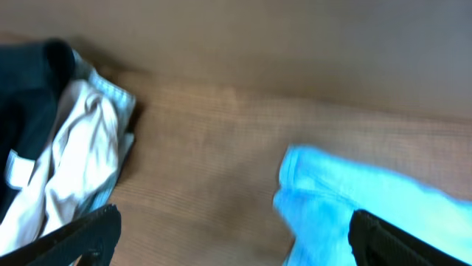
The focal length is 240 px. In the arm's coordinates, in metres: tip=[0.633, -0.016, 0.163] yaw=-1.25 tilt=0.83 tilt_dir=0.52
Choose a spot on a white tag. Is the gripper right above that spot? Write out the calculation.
White tag: at (20, 165)
Going straight down, the gripper lands at: (268, 220)
Offset right in the image ≈ -0.222 m
Offset up in the image ≈ 0.046 m
Image right, in the arm's axes = (cos(yaw), sin(yaw)) = (cos(-1.25), sin(-1.25)) = (0.315, -0.949)
Image up, in the arm's axes = (-sin(yaw), cos(yaw)) = (0.949, 0.315)
Move = offset right * image right + offset up * image up = -0.222 * (0.315, -0.949) + 0.046 * (0.949, 0.315) = (-0.026, 0.225) m
New position = tip + move = (0.633, -0.016) + (-0.026, 0.225) = (0.607, 0.209) m
Length of the move = sqrt((-0.026)^2 + 0.225^2) = 0.226 m
Lined up (within 0.02 m)? 0.226 >= 0.02, so no
